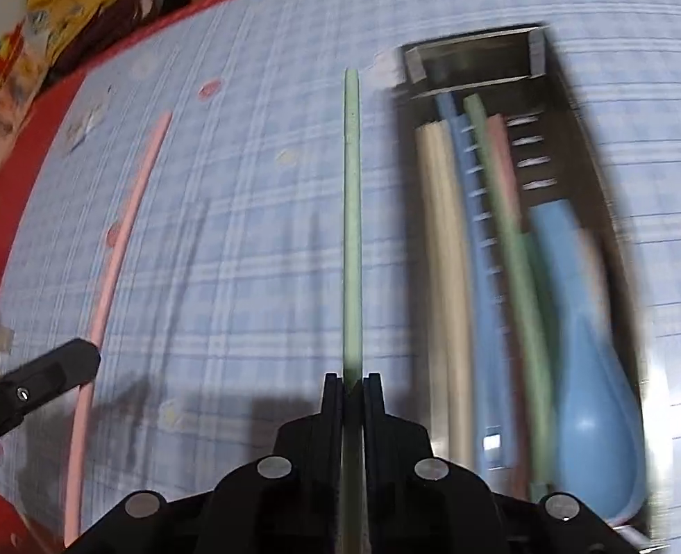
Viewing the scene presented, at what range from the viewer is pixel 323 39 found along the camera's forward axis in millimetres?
335

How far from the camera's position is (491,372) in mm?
182

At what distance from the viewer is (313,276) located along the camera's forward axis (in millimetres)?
247

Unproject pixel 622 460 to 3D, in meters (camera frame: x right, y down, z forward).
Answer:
(0.106, 0.070, 0.125)

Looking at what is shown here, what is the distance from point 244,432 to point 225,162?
200 millimetres

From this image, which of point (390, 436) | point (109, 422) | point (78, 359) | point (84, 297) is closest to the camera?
point (390, 436)

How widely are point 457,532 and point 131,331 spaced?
286 mm

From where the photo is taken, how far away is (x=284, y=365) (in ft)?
0.76

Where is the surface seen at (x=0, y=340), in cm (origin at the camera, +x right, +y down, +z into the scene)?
(-38.0, 7.1, 36.2)

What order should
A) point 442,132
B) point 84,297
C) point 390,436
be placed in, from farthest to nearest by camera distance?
point 84,297 → point 442,132 → point 390,436

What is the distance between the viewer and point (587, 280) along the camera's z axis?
0.550ft

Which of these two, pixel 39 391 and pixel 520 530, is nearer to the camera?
pixel 520 530

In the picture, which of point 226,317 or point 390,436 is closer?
point 390,436

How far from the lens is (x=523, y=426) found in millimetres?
172

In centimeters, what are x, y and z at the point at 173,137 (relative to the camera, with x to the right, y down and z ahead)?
(-15.3, -12.7, 35.6)

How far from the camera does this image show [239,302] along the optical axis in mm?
260

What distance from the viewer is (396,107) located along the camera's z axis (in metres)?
0.27

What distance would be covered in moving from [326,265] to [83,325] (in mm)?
224

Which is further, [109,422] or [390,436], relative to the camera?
[109,422]

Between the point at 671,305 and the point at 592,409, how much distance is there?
0.08 meters

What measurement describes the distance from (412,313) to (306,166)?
0.419 feet

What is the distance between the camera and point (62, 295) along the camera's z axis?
0.34m

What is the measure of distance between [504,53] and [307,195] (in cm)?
15.9
